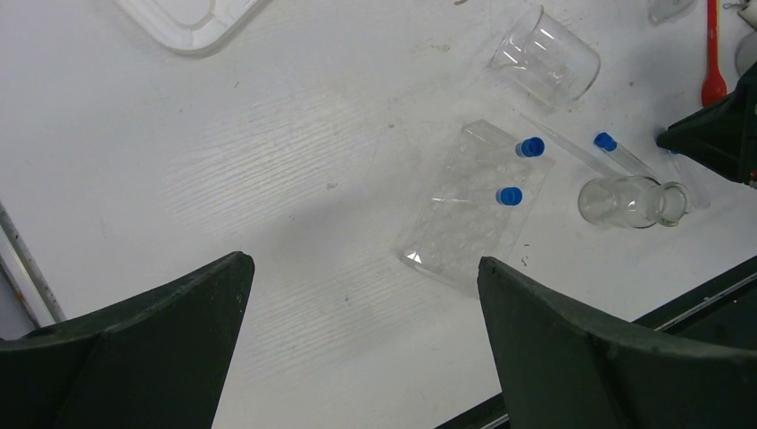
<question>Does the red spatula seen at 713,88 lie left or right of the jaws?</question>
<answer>I'd say right.</answer>
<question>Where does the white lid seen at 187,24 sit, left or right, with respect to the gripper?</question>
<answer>left</answer>
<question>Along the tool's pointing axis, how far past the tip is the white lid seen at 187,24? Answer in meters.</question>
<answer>0.214 m or so.</answer>
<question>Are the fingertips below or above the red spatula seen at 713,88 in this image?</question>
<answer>The fingertips appear below the red spatula seen at 713,88 in the image.</answer>
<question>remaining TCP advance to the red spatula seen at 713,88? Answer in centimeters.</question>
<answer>Roughly 25.9 cm ahead of the tips.</answer>
